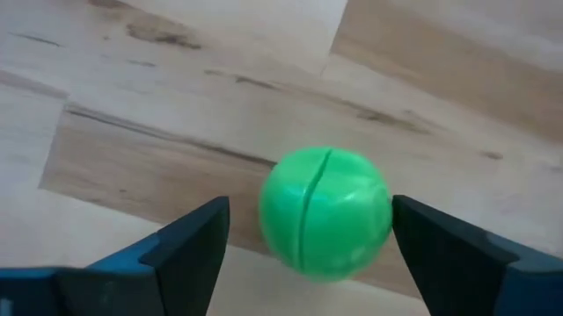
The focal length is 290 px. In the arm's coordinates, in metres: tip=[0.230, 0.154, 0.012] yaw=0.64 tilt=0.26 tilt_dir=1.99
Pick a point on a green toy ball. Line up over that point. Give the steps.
Green toy ball: pixel (325, 201)
Going straight down, the gripper lands at: (311, 207)
Gap right in the picture ≈ 0.003 m
Gap up in the picture ≈ 0.006 m
Picture right, in the arm's axes = (cos(yaw), sin(yaw)) = (cos(0.64), sin(0.64)) = (0.802, 0.597)
Picture up, in the arm's axes = (-sin(yaw), cos(yaw)) = (-0.597, 0.802)
Move = gap right * picture right + gap up * picture up = 0.003 * (0.802, 0.597) + 0.006 * (-0.597, 0.802) = (-0.001, 0.007) m
New position = tip + move = (0.230, 0.154) + (-0.001, 0.007) = (0.229, 0.161) m
Distance to move = sqrt((-0.001)^2 + 0.007^2) = 0.007 m
Lined up before the move (within 0.02 m)? 0.007 < 0.02, so yes
